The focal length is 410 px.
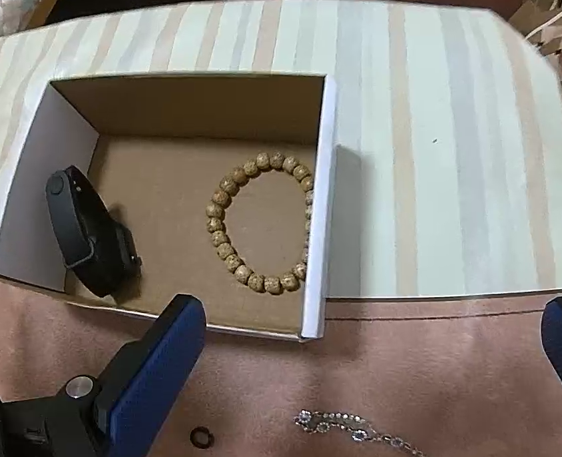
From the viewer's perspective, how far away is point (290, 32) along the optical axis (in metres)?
0.280

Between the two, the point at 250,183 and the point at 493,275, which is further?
the point at 250,183

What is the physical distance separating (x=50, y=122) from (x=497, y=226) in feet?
0.919

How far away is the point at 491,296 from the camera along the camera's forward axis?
210mm

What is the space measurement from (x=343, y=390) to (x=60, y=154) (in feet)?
0.723

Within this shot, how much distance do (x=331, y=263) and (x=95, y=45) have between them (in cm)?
27.2

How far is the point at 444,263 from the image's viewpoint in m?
0.220

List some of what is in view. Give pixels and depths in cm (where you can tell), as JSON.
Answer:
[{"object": "thin silver chain", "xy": [369, 433]}, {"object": "black smartwatch", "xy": [90, 226], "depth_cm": 21.3}, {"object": "wooden bead bracelet", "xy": [214, 226]}, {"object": "pink mat", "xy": [476, 370], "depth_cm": 20.2}, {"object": "open cardboard box", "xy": [324, 210], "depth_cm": 16.6}]

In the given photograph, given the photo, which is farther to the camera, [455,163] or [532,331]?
[455,163]

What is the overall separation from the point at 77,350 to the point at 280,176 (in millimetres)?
177

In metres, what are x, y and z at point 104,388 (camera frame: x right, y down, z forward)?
(-0.038, 0.033, 0.076)

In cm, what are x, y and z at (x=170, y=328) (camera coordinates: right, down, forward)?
(-2.8, 2.4, 9.6)

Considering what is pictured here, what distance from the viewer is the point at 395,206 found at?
23.4 centimetres

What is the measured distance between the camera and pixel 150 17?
307mm

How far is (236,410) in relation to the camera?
0.217 metres

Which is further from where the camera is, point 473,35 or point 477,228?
point 473,35

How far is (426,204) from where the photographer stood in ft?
0.757

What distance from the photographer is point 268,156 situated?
0.803ft
